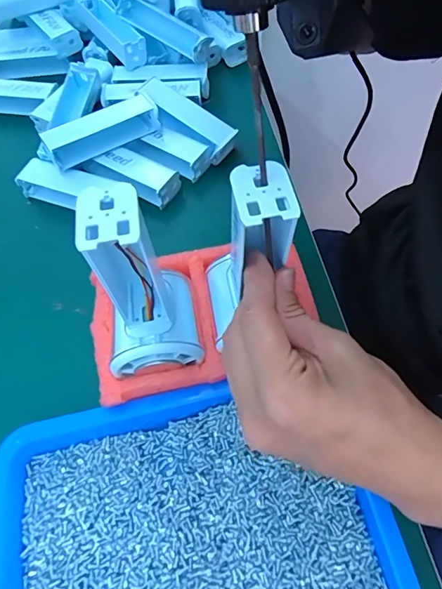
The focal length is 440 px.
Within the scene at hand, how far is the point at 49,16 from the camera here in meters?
0.454

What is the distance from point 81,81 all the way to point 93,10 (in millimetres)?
113

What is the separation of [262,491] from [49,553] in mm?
123

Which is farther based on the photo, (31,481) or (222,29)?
(222,29)

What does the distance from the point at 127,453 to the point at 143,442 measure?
0.011 meters

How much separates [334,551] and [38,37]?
21.89 inches

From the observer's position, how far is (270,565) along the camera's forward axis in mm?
257

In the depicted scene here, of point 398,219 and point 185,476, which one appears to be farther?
point 398,219

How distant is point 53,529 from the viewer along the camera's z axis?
273 mm

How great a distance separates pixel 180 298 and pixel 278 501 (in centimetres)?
13.0

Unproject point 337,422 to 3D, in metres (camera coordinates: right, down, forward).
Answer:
(0.048, 0.050, 0.184)

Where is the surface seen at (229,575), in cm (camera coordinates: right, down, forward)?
(0.5, 14.8, 25.8)

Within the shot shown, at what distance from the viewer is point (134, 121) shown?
1.220 ft

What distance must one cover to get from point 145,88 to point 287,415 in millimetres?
333

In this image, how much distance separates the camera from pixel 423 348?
32.4 centimetres

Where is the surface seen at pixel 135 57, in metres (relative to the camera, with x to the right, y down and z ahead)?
(-0.090, -0.250, 0.429)

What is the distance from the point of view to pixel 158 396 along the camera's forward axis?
28.7 centimetres

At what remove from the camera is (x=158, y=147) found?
0.391 meters

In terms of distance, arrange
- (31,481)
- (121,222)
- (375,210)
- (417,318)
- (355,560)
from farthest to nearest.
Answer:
(375,210) > (417,318) > (31,481) > (355,560) > (121,222)

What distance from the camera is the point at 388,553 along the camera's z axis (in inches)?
10.00

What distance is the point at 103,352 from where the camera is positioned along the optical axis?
286mm

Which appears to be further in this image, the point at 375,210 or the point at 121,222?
the point at 375,210

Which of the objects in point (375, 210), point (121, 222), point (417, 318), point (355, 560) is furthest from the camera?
point (375, 210)
